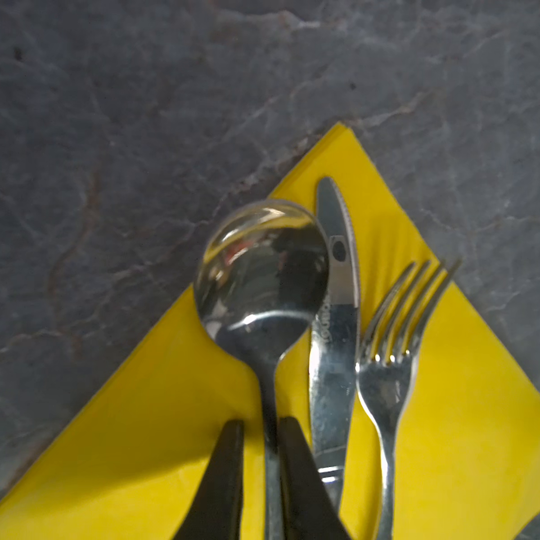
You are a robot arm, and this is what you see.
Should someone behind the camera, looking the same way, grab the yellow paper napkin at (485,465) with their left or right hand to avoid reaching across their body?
right
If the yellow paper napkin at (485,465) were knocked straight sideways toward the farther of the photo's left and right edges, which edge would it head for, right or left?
left
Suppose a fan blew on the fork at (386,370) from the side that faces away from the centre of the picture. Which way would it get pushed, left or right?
left
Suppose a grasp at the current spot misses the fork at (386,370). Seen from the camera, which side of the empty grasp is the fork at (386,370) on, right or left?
right
